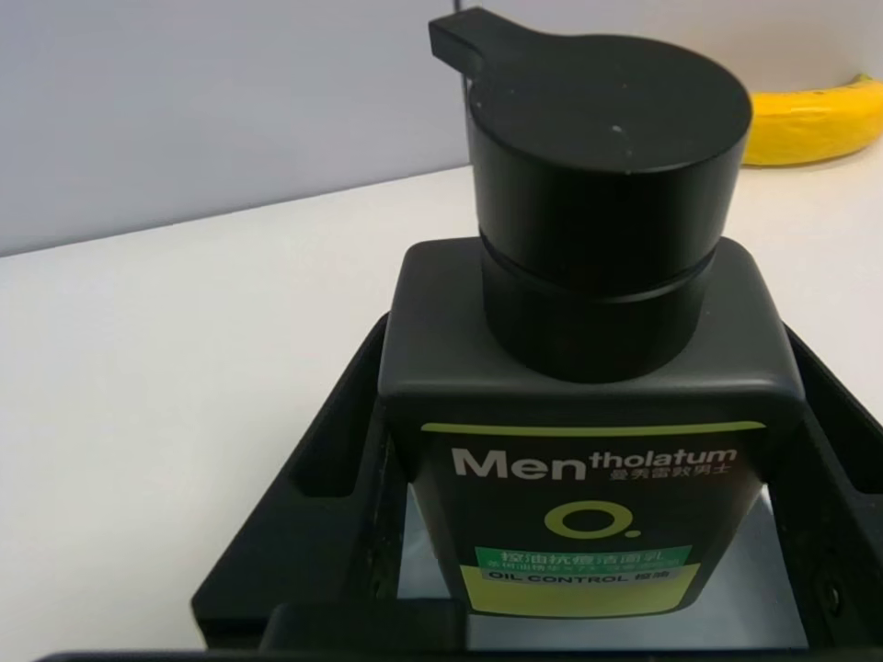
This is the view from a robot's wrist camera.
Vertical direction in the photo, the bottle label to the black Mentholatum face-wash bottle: up.
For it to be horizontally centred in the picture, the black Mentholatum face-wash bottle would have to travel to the left.
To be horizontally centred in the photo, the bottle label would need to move left.
